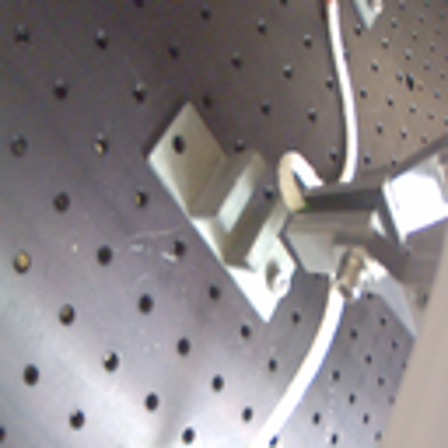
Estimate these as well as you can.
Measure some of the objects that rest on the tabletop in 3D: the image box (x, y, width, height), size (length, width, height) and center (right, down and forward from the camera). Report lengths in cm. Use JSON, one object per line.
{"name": "silver metal bracket", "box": [147, 105, 151, 217], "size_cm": [8.6, 3.0, 2.9], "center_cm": [0.8, -0.2, 16.6]}

